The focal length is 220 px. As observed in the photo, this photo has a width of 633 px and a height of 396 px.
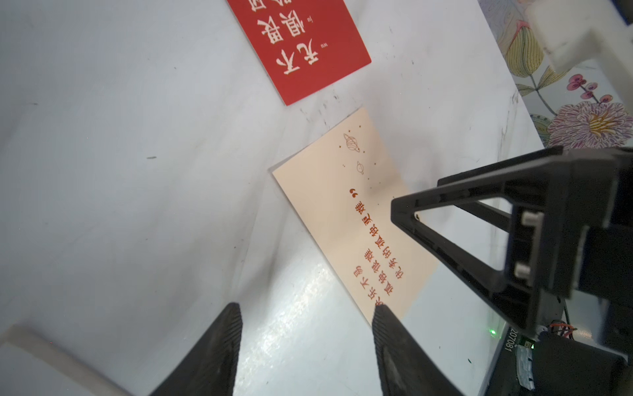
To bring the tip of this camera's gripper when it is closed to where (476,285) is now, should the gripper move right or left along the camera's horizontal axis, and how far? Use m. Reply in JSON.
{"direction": "right", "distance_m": 0.077}

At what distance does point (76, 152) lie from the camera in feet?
0.328

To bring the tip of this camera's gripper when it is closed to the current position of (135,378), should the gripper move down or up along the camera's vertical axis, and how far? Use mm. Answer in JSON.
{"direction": "down", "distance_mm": 29}

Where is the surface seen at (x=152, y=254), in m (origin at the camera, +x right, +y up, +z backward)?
(-0.079, -0.028, -0.109)

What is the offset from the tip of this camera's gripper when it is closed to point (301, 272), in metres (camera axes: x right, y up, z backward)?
(-0.008, 0.003, -0.046)

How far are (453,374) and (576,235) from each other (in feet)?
0.608

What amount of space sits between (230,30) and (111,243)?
5.03 inches

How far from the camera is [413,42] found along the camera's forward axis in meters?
0.212

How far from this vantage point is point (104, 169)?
0.339 ft

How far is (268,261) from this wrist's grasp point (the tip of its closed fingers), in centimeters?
4.8

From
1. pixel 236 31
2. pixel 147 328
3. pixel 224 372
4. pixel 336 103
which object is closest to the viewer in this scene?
pixel 224 372

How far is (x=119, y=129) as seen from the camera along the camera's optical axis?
0.353 feet

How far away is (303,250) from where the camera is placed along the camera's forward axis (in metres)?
0.144

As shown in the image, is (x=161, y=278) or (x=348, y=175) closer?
(x=161, y=278)

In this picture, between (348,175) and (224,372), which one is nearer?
(224,372)

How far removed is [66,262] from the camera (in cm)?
9.5

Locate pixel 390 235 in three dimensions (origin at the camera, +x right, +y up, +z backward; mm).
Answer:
(61, -31, -177)

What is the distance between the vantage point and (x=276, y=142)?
142mm

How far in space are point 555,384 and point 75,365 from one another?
13.55 inches

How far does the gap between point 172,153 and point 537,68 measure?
48.1cm

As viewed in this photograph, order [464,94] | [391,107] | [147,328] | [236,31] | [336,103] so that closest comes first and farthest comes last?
1. [147,328]
2. [236,31]
3. [336,103]
4. [391,107]
5. [464,94]

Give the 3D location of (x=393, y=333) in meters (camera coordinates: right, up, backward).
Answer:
(0.028, -0.045, -0.077)

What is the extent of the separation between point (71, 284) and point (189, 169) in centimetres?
6.6

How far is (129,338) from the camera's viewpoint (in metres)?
0.102

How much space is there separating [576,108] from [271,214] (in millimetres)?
469

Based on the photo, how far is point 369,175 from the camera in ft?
0.567

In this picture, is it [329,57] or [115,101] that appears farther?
[329,57]
